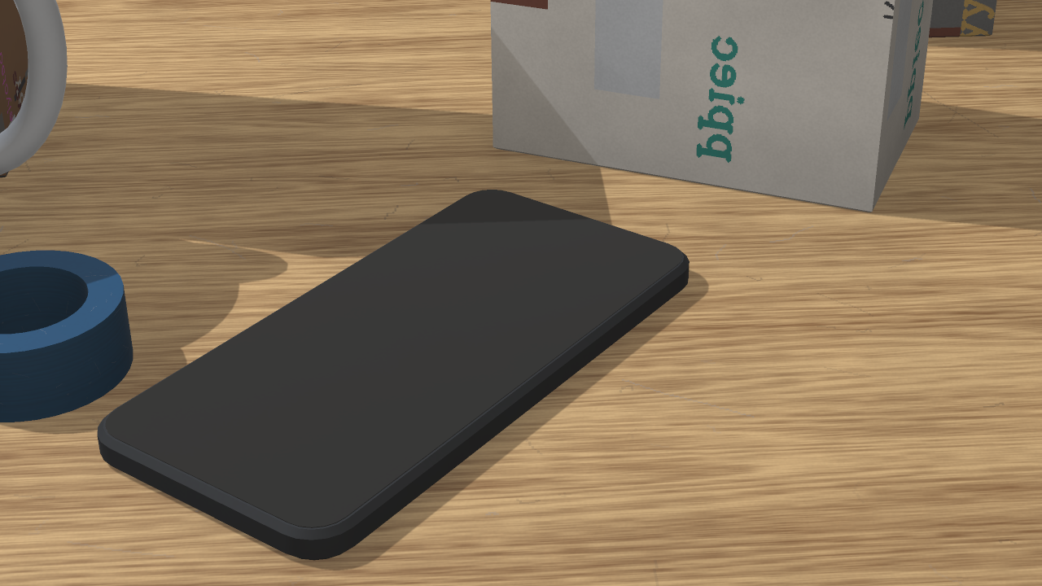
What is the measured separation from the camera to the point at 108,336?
15.90 inches

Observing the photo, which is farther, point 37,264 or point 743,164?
point 743,164

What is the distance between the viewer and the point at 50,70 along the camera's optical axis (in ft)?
1.467

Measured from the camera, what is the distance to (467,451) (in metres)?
0.381

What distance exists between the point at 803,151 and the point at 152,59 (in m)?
0.235

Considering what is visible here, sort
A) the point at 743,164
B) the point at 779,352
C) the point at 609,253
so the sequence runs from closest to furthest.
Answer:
the point at 779,352, the point at 609,253, the point at 743,164

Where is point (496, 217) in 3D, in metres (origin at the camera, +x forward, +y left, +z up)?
(0.467, 0.007, 0.021)

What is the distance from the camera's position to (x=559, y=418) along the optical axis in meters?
0.397

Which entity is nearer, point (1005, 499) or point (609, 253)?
point (1005, 499)

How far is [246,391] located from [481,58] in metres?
0.224

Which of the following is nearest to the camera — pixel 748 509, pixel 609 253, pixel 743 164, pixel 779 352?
pixel 748 509

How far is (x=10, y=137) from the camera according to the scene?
1.495 ft

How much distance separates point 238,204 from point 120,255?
0.135ft

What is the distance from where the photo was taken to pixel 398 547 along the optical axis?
0.357 m

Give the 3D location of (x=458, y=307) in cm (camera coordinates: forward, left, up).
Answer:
(42.5, 1.6, -0.4)

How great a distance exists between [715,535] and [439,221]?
5.58 inches

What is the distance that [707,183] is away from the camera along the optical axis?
1.640 ft

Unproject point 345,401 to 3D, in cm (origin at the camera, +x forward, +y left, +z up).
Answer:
(38.9, 4.0, -2.5)

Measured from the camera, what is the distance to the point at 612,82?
49.6 cm

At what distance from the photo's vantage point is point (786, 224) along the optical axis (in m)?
0.479

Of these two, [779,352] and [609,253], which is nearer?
[779,352]

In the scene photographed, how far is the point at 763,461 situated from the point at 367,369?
3.72 inches

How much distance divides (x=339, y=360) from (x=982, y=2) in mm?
300
